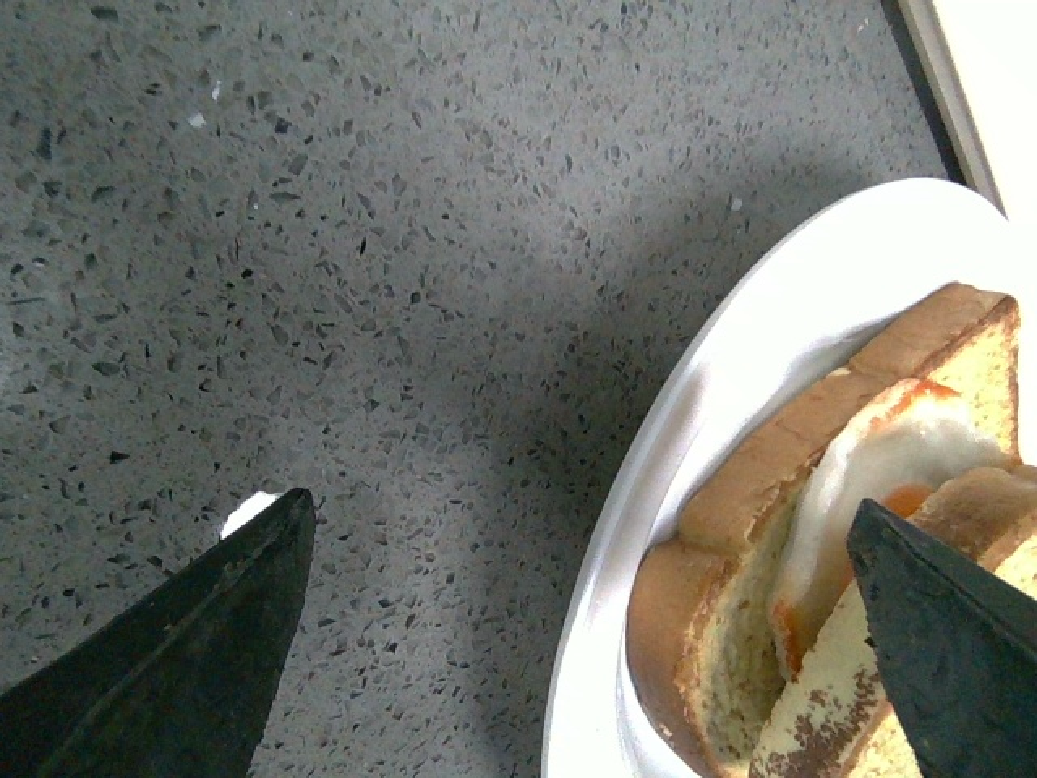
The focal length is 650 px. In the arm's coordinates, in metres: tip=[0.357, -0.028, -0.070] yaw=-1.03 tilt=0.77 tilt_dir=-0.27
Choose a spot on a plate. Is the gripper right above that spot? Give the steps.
Plate: at (883, 247)
Spot straight below the gripper: (457, 498)
Offset right in the picture: about 0.091 m
Offset up in the picture: about 0.057 m
Picture right, in the arm's axes = (cos(yaw), sin(yaw)) = (cos(-1.03), sin(-1.03)) = (0.515, -0.857)
Picture up, in the arm's axes = (-sin(yaw), cos(yaw)) = (0.857, 0.515)
Move = offset right * picture right + offset up * picture up = 0.091 * (0.515, -0.857) + 0.057 * (0.857, 0.515) = (0.096, -0.049) m
Goal = tip + move = (0.357, -0.028) + (0.096, -0.049) = (0.453, -0.077) m
Length of the move = sqrt(0.096^2 + (-0.049)^2) = 0.108 m
Lined up (within 0.02 m)? 0.108 >= 0.02, so no
